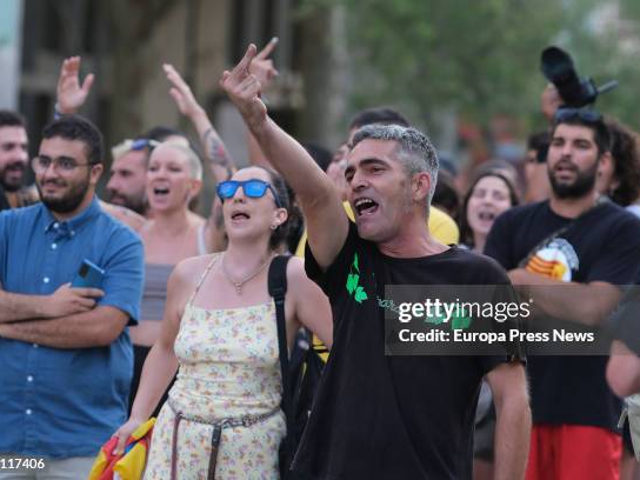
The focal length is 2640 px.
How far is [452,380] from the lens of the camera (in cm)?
945

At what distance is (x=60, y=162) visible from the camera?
13.7 metres

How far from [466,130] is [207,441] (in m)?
42.1

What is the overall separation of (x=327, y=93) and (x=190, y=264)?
3848 cm

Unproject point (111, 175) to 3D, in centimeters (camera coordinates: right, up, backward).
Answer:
(-150, 46, -1891)

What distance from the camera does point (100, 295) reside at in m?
13.2

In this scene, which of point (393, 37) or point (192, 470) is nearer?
point (192, 470)

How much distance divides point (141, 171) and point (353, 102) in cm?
2789

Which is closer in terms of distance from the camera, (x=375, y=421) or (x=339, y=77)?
(x=375, y=421)

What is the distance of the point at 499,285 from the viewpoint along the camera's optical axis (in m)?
9.62

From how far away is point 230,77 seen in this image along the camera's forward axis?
9047 millimetres

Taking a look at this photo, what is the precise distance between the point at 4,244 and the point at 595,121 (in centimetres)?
346

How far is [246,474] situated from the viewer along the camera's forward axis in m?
11.5

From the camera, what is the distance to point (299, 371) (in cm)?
1197

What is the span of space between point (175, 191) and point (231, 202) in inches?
168

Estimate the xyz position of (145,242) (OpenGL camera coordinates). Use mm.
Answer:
(-1093, -18, -16516)

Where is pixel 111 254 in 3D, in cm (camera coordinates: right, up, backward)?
(-106, -7, -1344)

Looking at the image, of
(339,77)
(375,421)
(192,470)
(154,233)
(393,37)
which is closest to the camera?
(375,421)

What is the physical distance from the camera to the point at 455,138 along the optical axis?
186ft

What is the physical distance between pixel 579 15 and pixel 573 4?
45 cm

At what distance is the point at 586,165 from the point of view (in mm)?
14359

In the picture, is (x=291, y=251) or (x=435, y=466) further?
(x=291, y=251)

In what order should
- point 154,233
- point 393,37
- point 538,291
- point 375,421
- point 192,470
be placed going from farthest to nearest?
point 393,37 → point 154,233 → point 538,291 → point 192,470 → point 375,421
